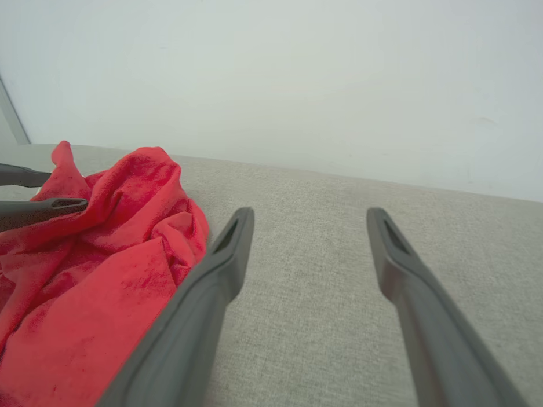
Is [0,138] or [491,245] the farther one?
[0,138]

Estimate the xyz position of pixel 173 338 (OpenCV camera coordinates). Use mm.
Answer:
(-21, 29, 64)

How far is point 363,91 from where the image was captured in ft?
1.67

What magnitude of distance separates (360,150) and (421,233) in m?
0.32

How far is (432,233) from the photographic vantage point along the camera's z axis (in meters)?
0.28

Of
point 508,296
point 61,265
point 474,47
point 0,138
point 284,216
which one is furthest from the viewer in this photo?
point 0,138

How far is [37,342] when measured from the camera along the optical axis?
0.571ft

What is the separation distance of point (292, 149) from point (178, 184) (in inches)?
14.25

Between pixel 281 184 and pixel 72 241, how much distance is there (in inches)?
9.06

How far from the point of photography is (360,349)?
0.594 ft

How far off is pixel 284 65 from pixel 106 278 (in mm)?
485

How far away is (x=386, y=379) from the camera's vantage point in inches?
6.48

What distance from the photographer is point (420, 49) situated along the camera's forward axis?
0.45 metres

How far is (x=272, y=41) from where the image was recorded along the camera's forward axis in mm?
523

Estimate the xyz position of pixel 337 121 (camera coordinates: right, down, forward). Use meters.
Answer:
(0.132, -0.165, 0.550)

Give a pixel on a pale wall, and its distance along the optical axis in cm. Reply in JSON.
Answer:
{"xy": [308, 81], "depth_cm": 53.3}

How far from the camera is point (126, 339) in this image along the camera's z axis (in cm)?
16.4

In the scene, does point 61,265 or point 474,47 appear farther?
point 474,47
